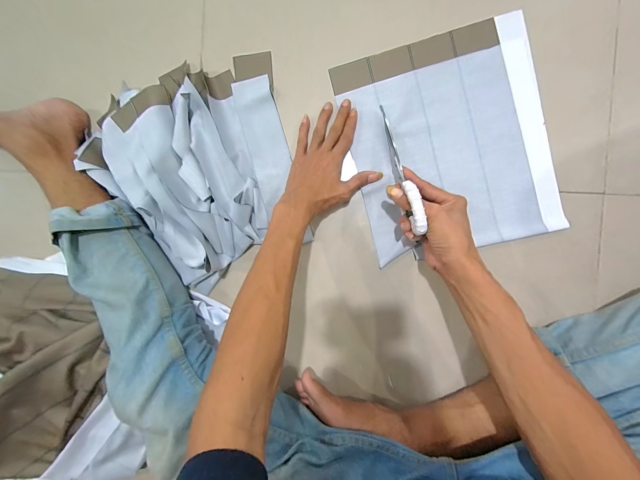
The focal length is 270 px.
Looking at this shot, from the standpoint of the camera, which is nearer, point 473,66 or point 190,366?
point 190,366

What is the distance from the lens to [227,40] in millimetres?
430

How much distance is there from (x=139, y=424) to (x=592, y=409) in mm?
457

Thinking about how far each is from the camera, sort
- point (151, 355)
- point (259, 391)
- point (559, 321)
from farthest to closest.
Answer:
point (559, 321), point (151, 355), point (259, 391)

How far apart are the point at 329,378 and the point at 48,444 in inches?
19.30

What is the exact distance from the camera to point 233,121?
42.8 cm

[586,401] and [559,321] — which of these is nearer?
[586,401]

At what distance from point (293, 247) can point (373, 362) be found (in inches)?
9.13

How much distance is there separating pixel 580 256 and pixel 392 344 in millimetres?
291

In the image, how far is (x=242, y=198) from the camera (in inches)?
16.24

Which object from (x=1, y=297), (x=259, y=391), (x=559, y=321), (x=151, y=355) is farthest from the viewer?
(x=1, y=297)

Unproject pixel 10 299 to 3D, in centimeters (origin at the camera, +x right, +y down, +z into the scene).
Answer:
(-48.9, 9.4, 43.1)

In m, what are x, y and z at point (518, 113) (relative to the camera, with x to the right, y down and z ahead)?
(0.282, -0.179, 0.387)

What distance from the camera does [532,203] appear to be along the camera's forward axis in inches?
15.24

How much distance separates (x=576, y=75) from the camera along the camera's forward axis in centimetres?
37.8

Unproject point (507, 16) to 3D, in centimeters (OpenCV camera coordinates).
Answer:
(26.5, -31.5, 38.5)

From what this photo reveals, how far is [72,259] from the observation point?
1.223ft

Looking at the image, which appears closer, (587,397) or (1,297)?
(587,397)

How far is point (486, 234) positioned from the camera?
395 mm

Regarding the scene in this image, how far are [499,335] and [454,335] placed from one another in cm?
11.8

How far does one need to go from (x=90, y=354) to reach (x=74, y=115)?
380 millimetres

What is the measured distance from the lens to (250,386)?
22.6cm

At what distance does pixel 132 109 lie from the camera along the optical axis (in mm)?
430
